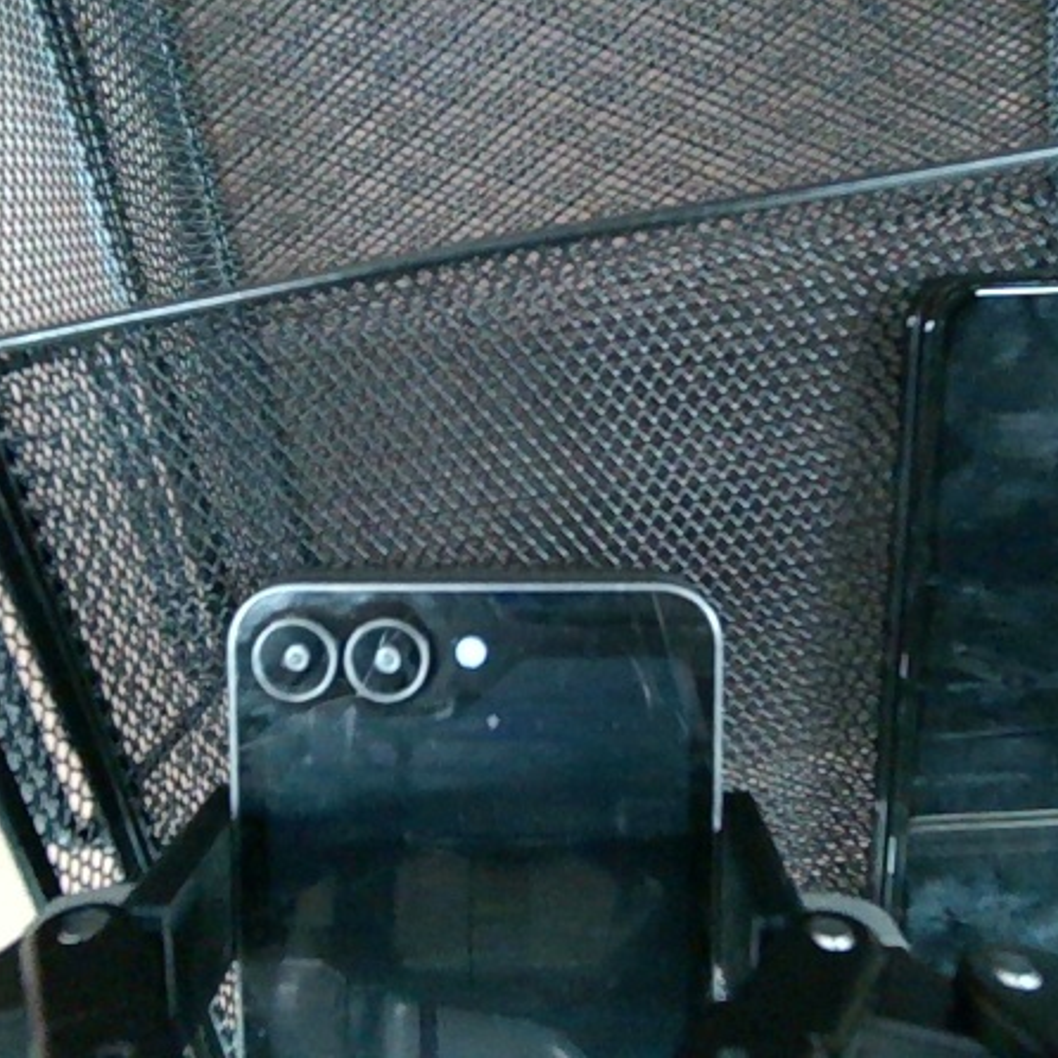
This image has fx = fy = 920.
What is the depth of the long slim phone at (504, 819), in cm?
14.0
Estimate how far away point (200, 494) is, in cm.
22.3
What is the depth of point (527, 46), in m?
0.250
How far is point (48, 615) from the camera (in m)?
0.159
